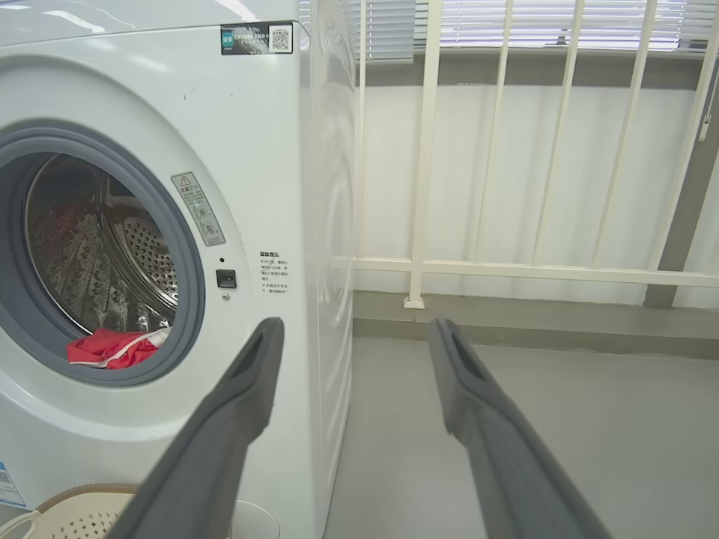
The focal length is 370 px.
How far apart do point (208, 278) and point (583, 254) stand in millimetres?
1200

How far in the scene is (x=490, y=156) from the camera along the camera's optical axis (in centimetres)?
110.1

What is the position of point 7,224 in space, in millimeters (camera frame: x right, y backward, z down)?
(-469, -452, -60)

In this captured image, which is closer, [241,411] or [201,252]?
[241,411]

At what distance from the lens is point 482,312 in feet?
4.031

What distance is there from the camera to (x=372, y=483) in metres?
0.674

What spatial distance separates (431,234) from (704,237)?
2.864 feet

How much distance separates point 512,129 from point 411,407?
84.5 cm

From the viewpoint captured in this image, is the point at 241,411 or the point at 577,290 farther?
the point at 577,290

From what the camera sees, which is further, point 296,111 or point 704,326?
point 704,326

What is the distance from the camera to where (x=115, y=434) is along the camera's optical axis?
48.3 cm

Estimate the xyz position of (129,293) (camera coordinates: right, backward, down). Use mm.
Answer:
(-491, -752, 51)

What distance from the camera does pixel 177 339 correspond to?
433 millimetres

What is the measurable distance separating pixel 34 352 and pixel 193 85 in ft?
1.412

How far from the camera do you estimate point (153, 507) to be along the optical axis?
0.049 m

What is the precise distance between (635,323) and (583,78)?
0.762 metres

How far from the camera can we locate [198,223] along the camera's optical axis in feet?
1.270

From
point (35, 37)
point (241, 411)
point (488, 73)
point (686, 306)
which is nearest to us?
point (241, 411)

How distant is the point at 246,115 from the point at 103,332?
16.92 inches

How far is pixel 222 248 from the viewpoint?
393mm

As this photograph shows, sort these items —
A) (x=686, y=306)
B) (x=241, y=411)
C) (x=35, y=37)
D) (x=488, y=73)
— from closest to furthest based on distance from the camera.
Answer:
(x=241, y=411)
(x=35, y=37)
(x=488, y=73)
(x=686, y=306)

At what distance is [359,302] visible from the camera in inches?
48.65

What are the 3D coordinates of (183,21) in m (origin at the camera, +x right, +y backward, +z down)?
(-0.156, -0.309, -0.220)
